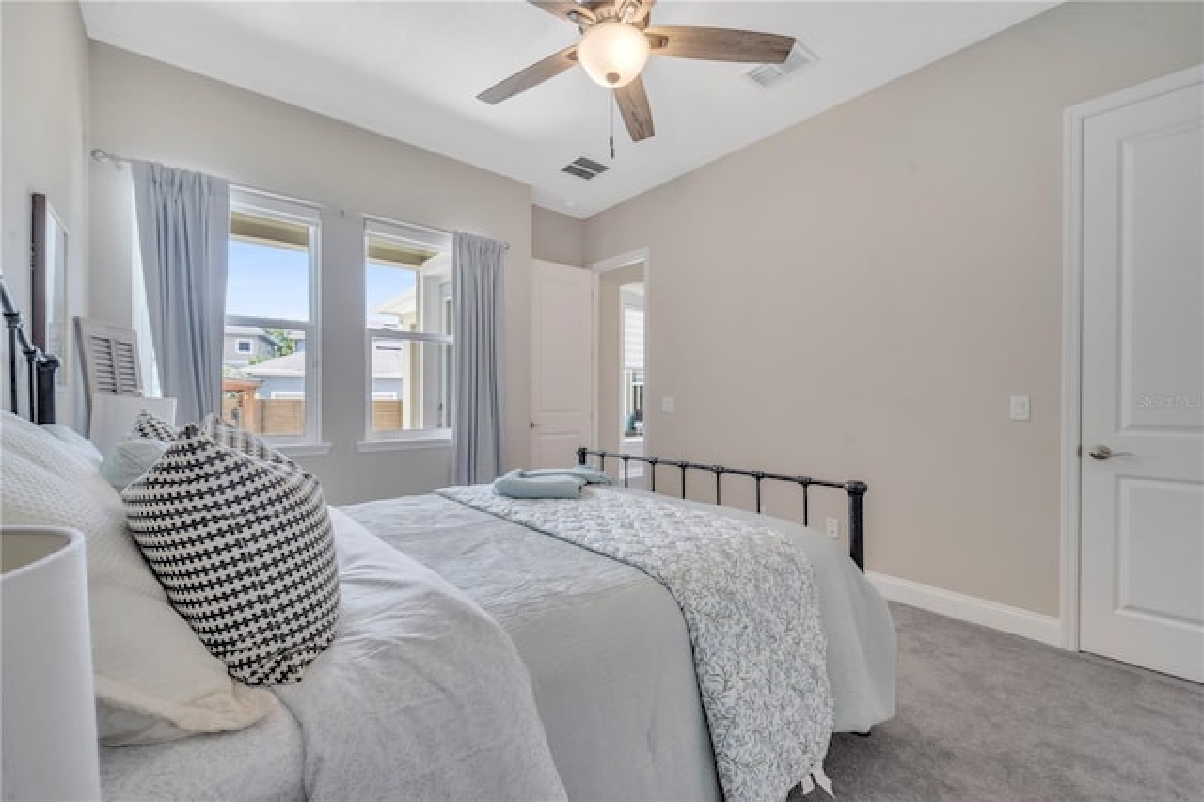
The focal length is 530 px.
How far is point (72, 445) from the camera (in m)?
1.370
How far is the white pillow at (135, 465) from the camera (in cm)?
106.2
